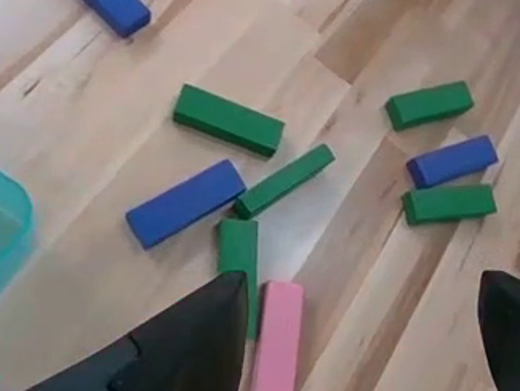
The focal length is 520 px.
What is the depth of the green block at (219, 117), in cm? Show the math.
Physical size: about 7.4 cm
Opposite edges: (176, 101), (279, 141)
Size in the image = sqrt((279 - 176)^2 + (141 - 101)^2) = 110 px
Distance = focal length * physical size / size in the image = 520 * 7.4 / 110 = 35.0 cm
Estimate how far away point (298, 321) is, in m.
0.333
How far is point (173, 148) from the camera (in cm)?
35.2
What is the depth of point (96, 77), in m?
0.348
